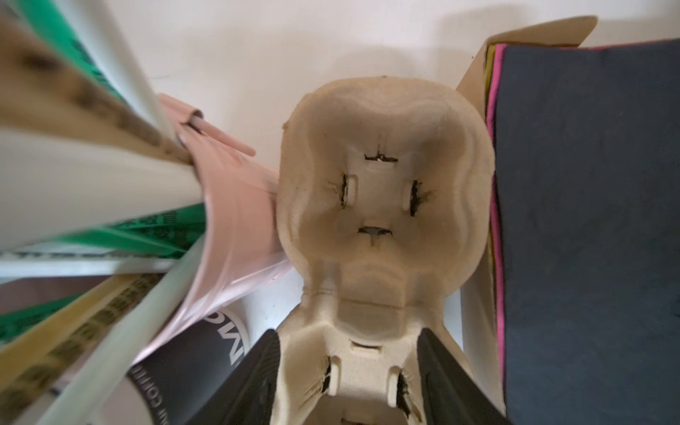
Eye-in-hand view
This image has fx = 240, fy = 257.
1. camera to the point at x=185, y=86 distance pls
Approximately 8.3 in.
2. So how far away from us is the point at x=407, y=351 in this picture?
4.1 in, roughly.
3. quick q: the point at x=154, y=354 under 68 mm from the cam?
no
